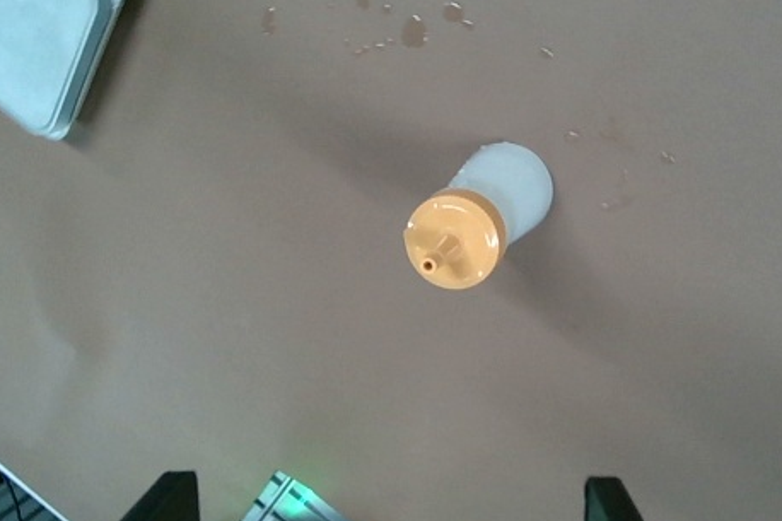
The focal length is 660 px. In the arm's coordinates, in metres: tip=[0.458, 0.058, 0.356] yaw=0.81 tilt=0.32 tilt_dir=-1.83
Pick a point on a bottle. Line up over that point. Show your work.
Bottle: at (458, 236)
Spot straight below the gripper: (556, 203)
Error right in the image ≈ -0.034 m
Error up in the image ≈ 0.013 m (measured in the arm's xy plane; from this camera angle, the point appears below the landing spot)
Image right, in the arm's axes = (cos(yaw), sin(yaw)) = (cos(0.81), sin(0.81)) = (0.689, 0.724)
Image up, in the arm's axes = (-sin(yaw), cos(yaw)) = (-0.724, 0.689)
Move = error right · image right + error up · image up = -0.034 · (0.689, 0.724) + 0.013 · (-0.724, 0.689) = (-0.033, -0.016) m
New position = tip + move = (0.458, 0.058) + (-0.033, -0.016) = (0.425, 0.042) m
Length of the move = √((-0.033)² + (-0.016)²) = 0.037 m
Lined up already (within 0.02 m)? 0.037 ≥ 0.02, so no
